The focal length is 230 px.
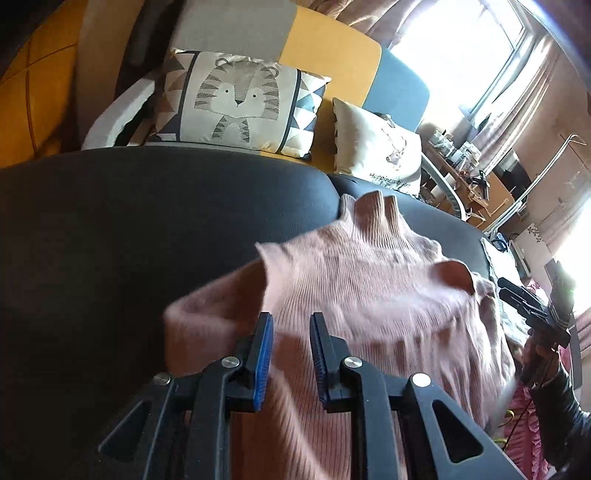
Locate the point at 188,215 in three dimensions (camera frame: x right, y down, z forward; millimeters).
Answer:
(-105, -44, 214)

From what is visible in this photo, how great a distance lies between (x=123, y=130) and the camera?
0.33m

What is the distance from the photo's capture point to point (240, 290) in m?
0.17

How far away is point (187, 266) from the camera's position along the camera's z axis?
185mm

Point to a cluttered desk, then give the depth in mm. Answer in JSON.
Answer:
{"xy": [473, 174], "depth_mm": 1108}

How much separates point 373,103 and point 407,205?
0.60 meters

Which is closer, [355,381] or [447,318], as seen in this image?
[355,381]

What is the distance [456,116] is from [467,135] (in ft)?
0.74

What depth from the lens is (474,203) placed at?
45.45 inches

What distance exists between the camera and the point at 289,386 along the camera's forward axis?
126 mm

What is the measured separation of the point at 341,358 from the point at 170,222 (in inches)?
7.82

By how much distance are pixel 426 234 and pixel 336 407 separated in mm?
430

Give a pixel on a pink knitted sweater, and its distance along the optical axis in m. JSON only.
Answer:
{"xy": [369, 295], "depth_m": 0.212}

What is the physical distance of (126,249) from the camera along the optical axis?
169 mm

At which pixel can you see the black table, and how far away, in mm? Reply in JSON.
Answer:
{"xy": [148, 222], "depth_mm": 192}

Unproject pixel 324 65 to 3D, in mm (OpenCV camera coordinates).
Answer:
(119, -667, 571)

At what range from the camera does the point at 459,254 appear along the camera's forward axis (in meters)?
0.42

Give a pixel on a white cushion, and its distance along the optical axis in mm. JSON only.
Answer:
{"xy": [377, 148], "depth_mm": 710}

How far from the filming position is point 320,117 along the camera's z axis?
0.69 metres

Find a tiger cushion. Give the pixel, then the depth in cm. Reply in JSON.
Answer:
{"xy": [236, 100], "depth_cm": 51.2}

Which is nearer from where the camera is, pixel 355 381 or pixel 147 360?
pixel 355 381

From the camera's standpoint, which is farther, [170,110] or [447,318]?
[170,110]
